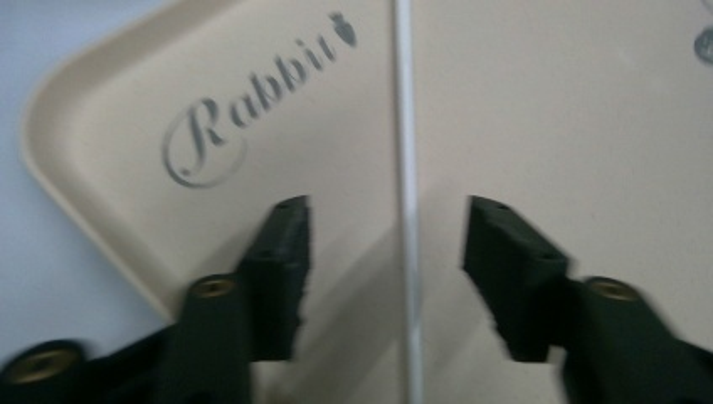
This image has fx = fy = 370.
Q1. Compute the norm of the vector from the beige tray seen at (103,142) to the point at (591,381).
A1. 15.4 cm

Q2. In this picture, how far from the camera is the point at (532,101)?
A2. 15.9 cm

Q3. From the camera's viewpoint, is the point at (130,369) closer in than the thin white stick seen at (404,169)? Return a boolean.
A3. True

Q4. Roughly how far is the thin white stick seen at (404,169) from the point at (532,101) in the actual scene?
A4. 7.0 cm

Q5. Could you check which is nearer to the camera, the beige tray seen at (103,142) or the point at (591,381)?
A5. The point at (591,381)

Q6. How much distance separates the camera from the point at (199,217)?
A6. 12.3 cm

